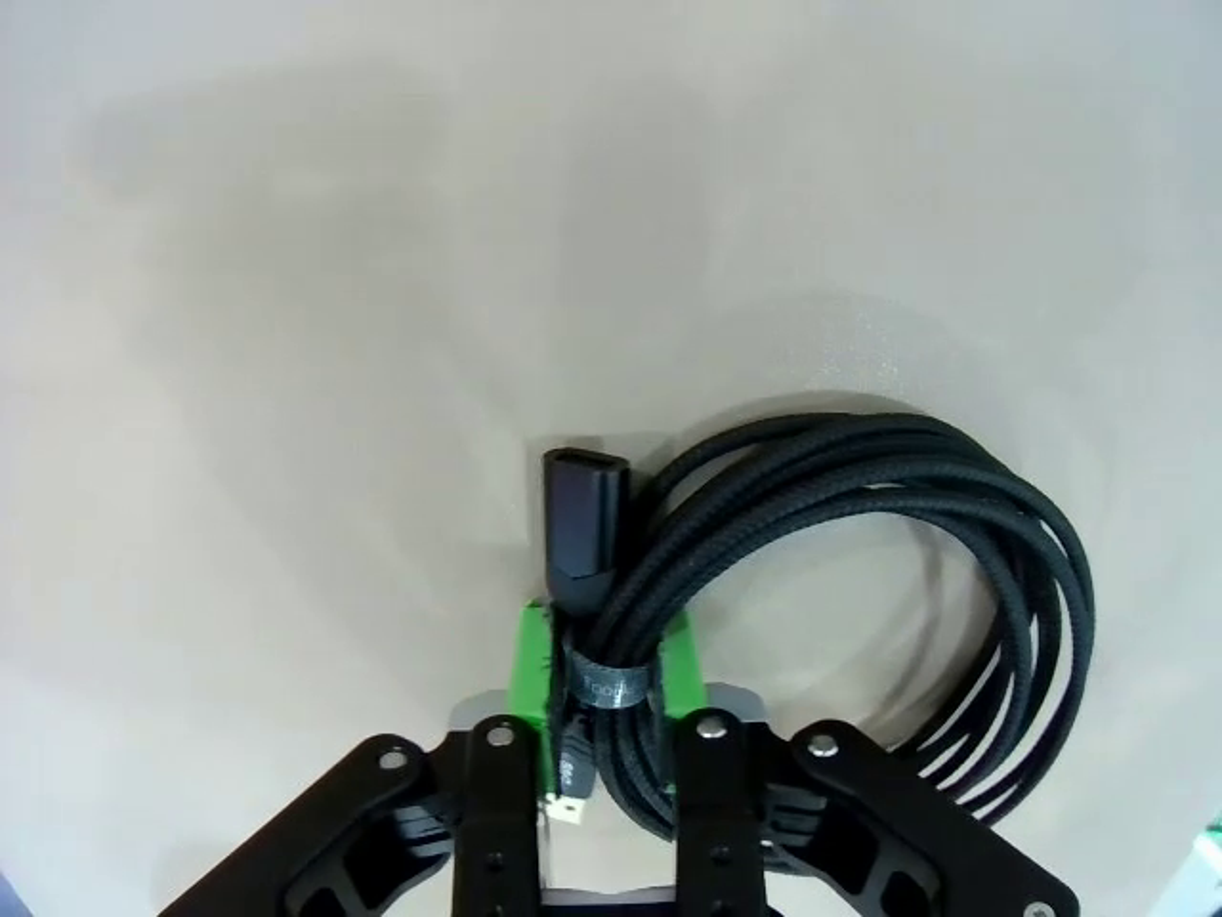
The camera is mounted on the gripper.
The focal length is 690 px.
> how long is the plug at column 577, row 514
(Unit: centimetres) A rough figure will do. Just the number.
3
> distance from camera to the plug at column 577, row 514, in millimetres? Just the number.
127
